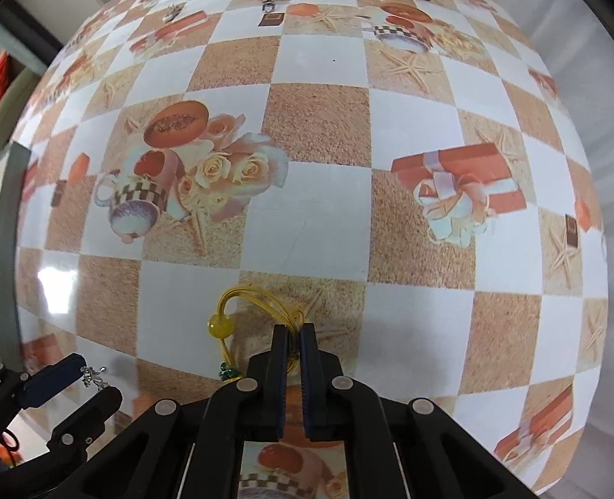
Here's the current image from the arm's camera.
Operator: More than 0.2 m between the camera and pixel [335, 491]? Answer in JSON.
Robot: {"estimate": false}
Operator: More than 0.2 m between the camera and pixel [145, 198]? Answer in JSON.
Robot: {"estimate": false}
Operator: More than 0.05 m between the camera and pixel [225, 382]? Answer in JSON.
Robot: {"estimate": true}
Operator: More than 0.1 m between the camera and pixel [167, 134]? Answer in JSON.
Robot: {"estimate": true}
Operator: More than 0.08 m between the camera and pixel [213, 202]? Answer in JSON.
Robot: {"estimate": true}
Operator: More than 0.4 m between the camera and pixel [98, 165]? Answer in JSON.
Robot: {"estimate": false}
